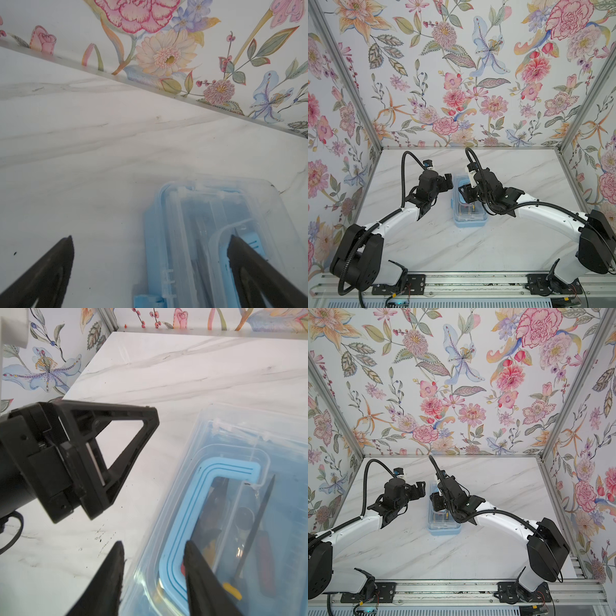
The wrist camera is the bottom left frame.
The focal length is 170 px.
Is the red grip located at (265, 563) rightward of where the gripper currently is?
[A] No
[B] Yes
[B] Yes

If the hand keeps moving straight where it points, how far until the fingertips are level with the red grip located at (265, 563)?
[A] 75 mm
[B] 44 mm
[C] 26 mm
[A] 75 mm

